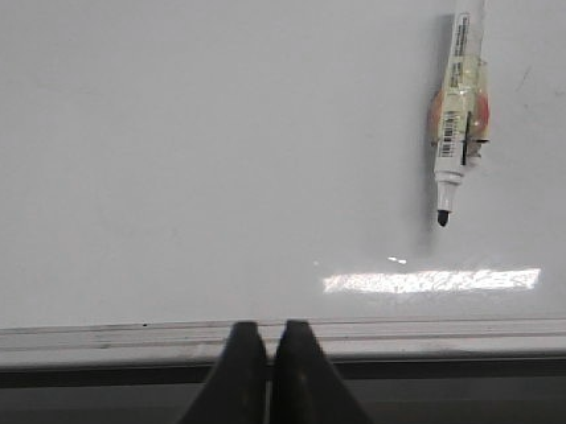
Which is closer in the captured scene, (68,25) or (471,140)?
(471,140)

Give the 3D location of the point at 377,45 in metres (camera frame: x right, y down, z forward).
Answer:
(0.052, -0.091, 0.355)

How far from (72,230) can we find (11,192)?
3.9cm

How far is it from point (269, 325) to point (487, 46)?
0.625 feet

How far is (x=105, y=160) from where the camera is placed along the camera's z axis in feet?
1.125

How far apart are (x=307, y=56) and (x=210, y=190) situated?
91 mm

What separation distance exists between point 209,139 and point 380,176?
0.303ft

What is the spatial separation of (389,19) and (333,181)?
97 millimetres

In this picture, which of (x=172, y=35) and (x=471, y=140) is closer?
(x=471, y=140)

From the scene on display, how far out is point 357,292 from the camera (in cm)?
33.3

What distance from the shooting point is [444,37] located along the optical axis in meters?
0.354

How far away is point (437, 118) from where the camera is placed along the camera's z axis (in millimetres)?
335

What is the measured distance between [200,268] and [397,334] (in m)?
0.104

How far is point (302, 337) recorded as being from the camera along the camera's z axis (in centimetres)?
10.7

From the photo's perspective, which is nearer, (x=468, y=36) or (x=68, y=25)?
(x=468, y=36)

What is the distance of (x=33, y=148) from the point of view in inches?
13.53

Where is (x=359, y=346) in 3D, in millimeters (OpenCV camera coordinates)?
(37, 66, 325)

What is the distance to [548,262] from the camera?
1.104 feet

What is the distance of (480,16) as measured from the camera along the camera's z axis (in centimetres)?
33.2

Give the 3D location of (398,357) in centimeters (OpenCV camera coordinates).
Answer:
(5.6, 7.1, 32.4)

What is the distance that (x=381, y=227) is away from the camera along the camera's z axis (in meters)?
0.338
